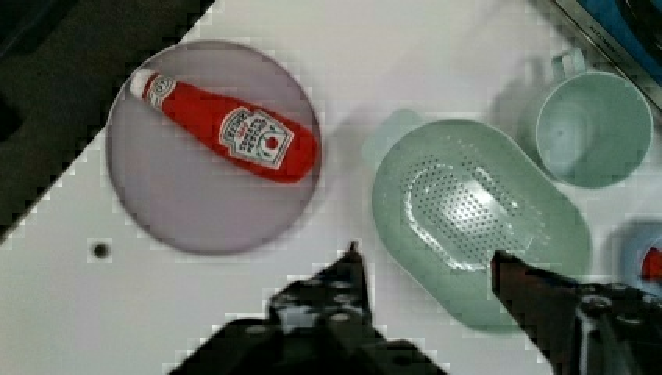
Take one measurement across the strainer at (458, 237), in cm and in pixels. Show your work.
Actual span ≈ 17.6 cm
Edges: (416, 277), (534, 166)
Span in the image = √((534 - 416)² + (277 - 166)²) = 162 px
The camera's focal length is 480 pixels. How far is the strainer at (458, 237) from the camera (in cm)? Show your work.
Depth = focal length · actual span / span in the image = 480 · 17.6 / 162 = 52.1 cm
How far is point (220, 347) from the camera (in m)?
0.097
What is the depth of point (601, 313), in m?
0.118
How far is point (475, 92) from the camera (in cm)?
59.7
